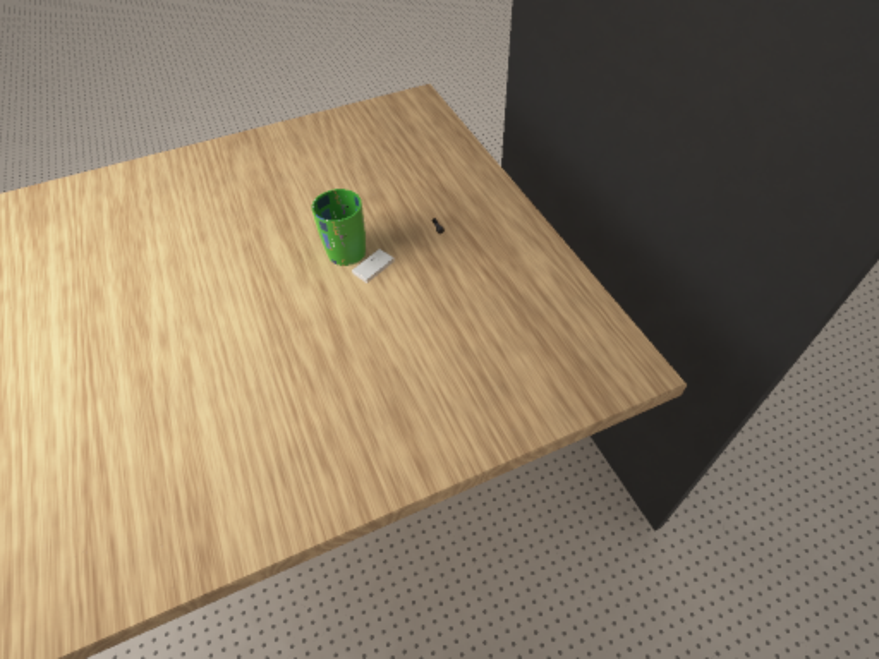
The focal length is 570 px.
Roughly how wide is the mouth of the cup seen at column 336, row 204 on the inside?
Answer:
about 7 cm
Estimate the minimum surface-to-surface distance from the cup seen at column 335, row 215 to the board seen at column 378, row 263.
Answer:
about 1 cm
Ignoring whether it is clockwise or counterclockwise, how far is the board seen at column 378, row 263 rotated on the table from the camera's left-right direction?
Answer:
about 49 degrees
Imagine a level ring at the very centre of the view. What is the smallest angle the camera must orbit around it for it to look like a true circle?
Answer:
about 38 degrees
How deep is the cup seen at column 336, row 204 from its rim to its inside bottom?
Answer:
about 10 cm
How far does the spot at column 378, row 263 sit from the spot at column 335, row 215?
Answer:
about 11 cm
